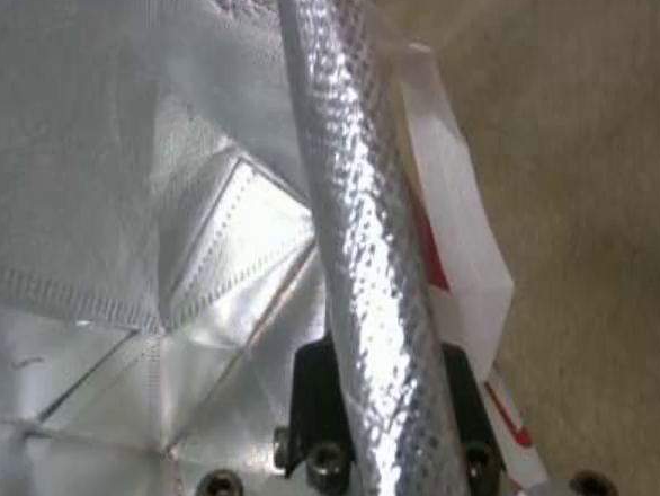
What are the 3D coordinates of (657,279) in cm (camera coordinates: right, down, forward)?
(35.9, 2.7, 60.1)

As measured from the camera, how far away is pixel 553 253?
685mm

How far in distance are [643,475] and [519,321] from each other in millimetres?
189

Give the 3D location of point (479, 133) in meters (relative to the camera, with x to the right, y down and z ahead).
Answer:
(0.235, -0.133, 0.882)

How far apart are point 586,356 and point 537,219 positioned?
186mm

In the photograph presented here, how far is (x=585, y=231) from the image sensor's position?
0.681 meters

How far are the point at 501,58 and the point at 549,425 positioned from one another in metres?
0.566

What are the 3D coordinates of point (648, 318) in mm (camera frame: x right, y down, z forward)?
(338, 57, 579)

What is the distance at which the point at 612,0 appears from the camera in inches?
35.93

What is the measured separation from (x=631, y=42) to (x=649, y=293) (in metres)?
0.375

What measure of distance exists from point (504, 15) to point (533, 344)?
585 mm

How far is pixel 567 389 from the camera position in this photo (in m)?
0.566

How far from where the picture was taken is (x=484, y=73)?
0.962 meters

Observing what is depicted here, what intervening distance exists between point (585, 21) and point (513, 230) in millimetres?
358

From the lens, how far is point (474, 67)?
0.987 meters

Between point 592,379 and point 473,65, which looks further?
point 473,65

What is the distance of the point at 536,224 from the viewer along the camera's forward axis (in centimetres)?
72.4

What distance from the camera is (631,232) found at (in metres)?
0.651

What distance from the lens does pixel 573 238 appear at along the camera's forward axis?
0.683 meters
